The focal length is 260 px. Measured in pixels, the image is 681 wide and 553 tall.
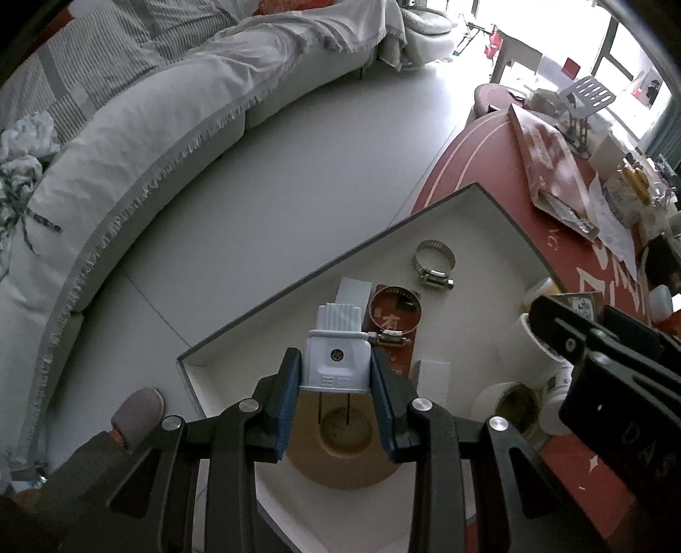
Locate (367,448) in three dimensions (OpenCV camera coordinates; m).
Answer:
(0.020, 0.096, 0.136)

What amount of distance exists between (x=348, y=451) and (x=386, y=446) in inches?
3.34

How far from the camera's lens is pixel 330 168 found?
858 millimetres

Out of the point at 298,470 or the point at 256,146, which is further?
the point at 256,146

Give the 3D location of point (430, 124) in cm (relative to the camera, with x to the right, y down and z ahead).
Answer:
(46.1, -78.9, 100.5)

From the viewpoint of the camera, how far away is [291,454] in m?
0.140

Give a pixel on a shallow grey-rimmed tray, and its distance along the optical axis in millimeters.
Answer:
(489, 216), 205 millimeters

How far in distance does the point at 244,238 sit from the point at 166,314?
1.073 feet

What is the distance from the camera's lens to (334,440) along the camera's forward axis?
14.3cm

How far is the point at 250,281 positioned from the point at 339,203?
36.9 cm

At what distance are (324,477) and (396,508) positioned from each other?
0.211 feet

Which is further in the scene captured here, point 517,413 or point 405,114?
point 405,114

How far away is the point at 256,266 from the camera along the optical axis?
0.710 metres

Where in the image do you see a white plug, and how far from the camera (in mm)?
(336, 340), 114 mm

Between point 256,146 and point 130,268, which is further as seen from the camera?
point 256,146

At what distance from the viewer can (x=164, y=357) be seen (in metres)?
0.603

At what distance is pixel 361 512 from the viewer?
136 millimetres

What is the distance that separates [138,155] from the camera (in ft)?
1.364

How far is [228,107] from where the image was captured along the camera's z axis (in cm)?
54.5
